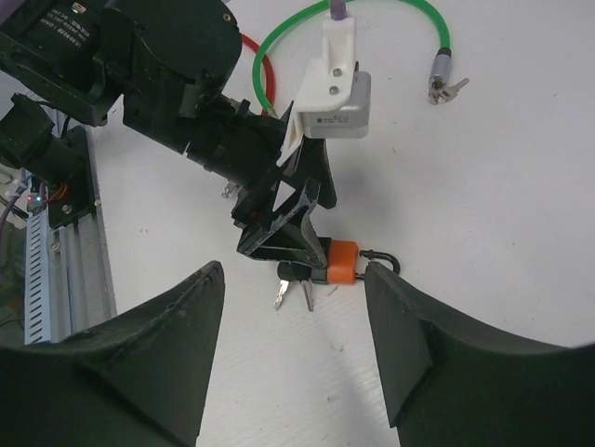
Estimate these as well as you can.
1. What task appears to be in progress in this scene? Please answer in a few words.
Picking up or handling locks.
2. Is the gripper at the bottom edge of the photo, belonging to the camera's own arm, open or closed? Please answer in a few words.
It is open.
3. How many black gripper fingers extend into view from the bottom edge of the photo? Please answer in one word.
Two
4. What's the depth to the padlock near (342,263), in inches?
around 13.7 inches
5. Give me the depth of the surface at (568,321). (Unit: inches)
around 11.6 inches
